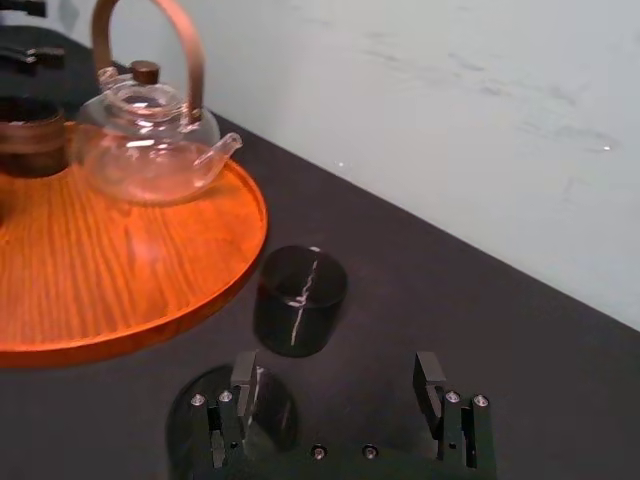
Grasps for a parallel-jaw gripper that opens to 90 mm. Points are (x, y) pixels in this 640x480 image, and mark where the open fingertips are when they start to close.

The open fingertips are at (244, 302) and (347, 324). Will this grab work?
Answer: Yes

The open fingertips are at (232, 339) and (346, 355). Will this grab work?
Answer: No

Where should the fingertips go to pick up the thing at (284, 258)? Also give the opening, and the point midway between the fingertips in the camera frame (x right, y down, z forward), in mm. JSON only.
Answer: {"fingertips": [[244, 286], [352, 314]], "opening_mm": 86, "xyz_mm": [-18, 42, 305]}

